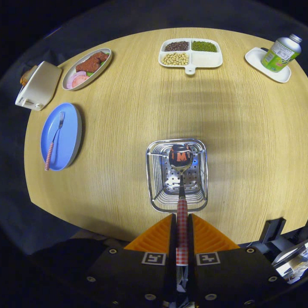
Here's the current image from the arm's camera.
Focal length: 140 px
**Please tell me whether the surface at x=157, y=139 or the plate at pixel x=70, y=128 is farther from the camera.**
plate at pixel x=70, y=128

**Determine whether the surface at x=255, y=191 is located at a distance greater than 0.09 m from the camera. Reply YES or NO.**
YES

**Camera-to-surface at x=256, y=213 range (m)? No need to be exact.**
0.22

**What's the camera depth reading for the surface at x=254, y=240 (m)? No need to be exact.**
0.22

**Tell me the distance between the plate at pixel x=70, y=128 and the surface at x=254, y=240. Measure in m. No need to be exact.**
0.60

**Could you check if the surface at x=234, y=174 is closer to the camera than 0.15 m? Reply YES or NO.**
NO

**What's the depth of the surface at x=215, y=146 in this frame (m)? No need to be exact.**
0.25

